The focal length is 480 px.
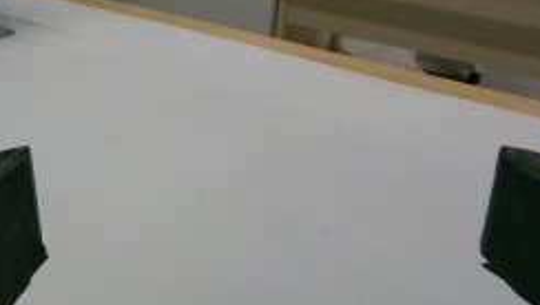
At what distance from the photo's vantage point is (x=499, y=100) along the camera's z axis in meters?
0.468

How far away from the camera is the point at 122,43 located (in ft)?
1.482

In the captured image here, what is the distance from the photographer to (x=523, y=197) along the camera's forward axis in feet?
0.294

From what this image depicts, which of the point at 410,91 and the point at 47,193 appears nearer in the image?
the point at 47,193

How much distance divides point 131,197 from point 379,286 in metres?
0.131

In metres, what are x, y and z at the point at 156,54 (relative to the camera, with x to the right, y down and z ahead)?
(-0.105, -0.091, 0.433)

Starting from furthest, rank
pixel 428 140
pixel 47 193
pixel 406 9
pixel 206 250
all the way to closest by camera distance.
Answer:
1. pixel 406 9
2. pixel 428 140
3. pixel 47 193
4. pixel 206 250

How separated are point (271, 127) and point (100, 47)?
20.3cm

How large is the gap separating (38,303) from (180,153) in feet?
0.423

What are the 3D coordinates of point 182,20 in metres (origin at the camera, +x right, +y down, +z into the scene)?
(-0.110, -0.165, 0.588)

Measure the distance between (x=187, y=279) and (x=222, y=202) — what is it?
0.190 feet

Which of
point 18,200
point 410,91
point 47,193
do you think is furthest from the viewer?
point 410,91

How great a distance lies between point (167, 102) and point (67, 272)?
173 mm

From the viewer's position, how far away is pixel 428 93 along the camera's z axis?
1.366 feet

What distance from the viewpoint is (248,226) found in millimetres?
246

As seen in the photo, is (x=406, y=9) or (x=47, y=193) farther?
(x=406, y=9)

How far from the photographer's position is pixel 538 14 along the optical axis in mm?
1295

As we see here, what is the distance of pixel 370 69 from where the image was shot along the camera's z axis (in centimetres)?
51.0

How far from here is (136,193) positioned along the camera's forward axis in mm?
257

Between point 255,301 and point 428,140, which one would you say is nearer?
point 255,301

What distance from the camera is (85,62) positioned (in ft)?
1.316

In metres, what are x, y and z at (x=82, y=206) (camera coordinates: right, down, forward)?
(-0.097, 0.028, 0.242)

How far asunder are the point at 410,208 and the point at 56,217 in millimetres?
188
